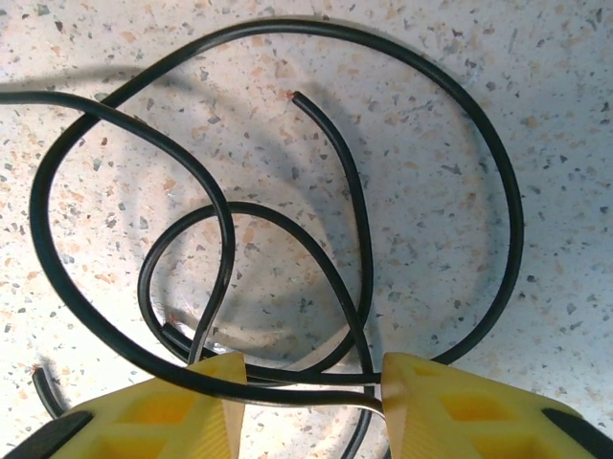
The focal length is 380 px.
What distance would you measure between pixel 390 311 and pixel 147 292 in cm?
7.0

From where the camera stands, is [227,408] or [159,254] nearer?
[227,408]

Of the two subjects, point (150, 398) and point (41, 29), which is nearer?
point (150, 398)

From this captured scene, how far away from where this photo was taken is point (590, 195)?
0.322 feet

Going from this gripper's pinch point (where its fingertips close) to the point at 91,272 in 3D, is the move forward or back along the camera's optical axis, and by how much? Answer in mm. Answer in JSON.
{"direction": "forward", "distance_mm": 18}

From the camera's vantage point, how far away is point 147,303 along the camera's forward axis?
4.29 inches

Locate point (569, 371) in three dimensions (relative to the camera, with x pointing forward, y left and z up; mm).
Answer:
(107, -75, -40)

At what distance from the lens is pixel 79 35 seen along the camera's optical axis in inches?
3.92

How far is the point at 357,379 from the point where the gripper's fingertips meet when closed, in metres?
0.015

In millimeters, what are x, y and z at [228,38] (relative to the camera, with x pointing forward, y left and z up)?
(97, 21, 51)

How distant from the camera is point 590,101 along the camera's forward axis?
0.094 metres

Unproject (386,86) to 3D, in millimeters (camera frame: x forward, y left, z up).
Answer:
(97, -20, 38)

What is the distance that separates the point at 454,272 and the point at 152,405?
0.265ft

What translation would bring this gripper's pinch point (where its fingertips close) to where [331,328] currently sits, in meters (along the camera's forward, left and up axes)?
(0.016, -0.006, 0.007)

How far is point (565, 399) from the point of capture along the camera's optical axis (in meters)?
0.108

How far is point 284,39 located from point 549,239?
88mm

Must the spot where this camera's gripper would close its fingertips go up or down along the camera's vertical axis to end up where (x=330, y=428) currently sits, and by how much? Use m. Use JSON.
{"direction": "down", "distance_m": 0.026}

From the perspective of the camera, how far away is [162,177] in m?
0.105

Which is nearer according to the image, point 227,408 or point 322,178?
point 227,408

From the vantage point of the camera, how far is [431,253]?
10.4 cm

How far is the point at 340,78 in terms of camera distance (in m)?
0.097

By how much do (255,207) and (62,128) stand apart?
5.9 centimetres

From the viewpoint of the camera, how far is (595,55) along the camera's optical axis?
0.092 meters

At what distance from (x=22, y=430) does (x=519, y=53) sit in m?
0.186
